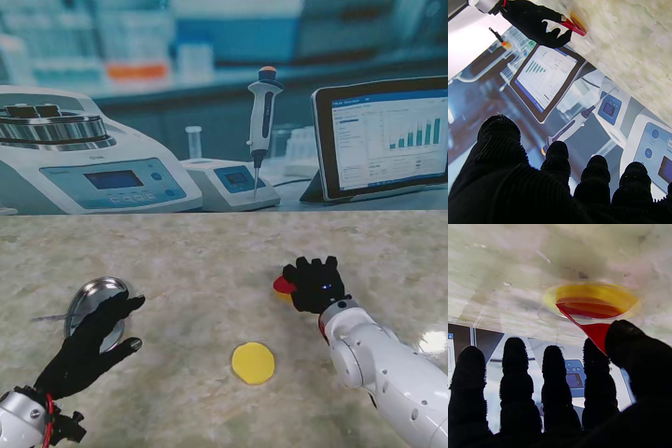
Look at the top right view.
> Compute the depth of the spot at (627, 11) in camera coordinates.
~23.7 centimeters
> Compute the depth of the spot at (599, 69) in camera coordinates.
~67.7 centimeters
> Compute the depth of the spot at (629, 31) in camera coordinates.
~27.4 centimeters
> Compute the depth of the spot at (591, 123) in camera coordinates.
~71.0 centimeters
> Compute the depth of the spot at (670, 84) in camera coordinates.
~29.5 centimeters
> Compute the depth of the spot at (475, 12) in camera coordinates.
~139.1 centimeters
